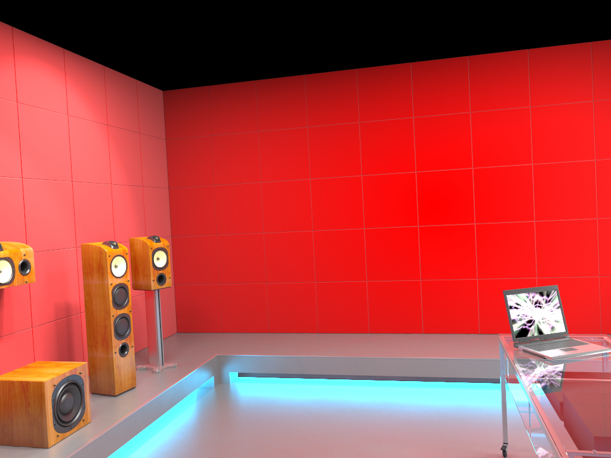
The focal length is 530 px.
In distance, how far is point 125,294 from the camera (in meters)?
3.67

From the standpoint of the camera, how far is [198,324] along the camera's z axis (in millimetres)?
5434

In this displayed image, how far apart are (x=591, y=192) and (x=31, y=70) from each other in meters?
4.48

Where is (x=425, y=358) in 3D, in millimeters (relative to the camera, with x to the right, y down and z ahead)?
(936, 1010, 4120)

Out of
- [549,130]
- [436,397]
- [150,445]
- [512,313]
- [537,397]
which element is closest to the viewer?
[537,397]

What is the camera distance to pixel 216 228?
535 cm

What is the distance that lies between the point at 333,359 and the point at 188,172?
2.43m

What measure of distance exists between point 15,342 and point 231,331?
2.27m

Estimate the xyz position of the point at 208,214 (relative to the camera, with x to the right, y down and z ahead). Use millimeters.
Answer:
(-982, -148, 5358)

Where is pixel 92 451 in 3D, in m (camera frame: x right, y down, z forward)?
(-1.15, 1.20, 2.87)

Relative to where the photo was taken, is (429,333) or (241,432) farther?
(429,333)

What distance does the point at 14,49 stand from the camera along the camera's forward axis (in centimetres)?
349

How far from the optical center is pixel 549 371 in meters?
2.28

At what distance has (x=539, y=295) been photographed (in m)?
2.77

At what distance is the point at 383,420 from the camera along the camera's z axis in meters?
3.57

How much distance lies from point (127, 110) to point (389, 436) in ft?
11.5

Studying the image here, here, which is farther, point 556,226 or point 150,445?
point 556,226

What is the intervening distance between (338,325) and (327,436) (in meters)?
1.78

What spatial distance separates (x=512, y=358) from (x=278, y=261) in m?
2.99

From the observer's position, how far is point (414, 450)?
3105mm

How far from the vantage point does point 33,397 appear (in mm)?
2803

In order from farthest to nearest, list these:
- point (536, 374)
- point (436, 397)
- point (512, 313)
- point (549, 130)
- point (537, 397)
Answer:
point (549, 130), point (436, 397), point (512, 313), point (536, 374), point (537, 397)

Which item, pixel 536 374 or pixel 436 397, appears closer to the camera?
pixel 536 374
